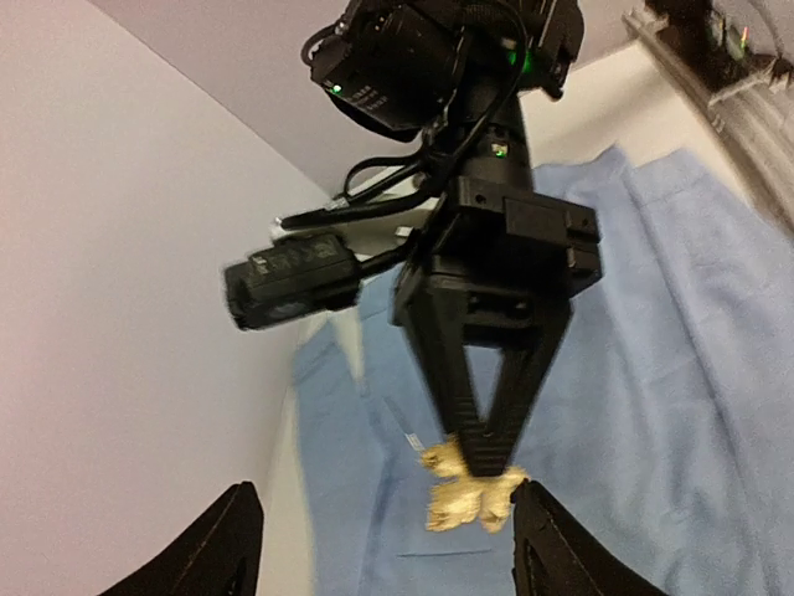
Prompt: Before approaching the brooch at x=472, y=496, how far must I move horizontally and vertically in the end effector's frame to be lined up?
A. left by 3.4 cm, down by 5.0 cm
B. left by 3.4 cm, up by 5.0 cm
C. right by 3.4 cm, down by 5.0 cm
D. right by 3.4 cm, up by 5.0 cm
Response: C. right by 3.4 cm, down by 5.0 cm

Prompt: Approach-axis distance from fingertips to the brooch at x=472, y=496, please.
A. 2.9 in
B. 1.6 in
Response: B. 1.6 in

